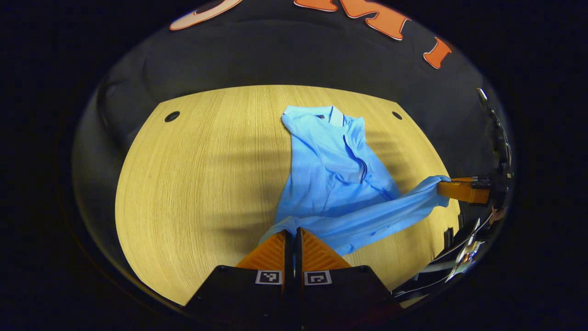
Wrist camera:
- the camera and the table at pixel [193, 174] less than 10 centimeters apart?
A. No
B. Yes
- A. No
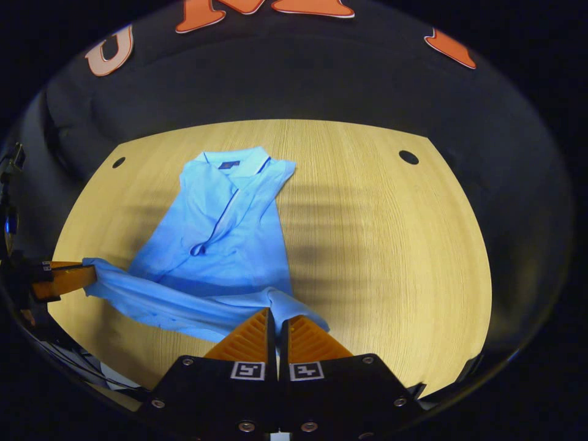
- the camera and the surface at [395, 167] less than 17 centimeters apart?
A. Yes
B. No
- B. No
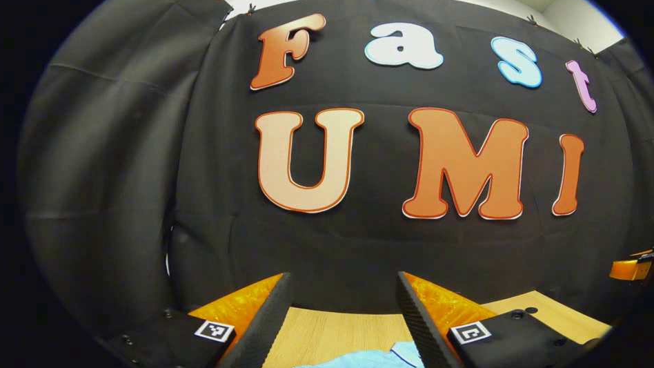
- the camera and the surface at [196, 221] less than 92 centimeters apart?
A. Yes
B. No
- A. Yes
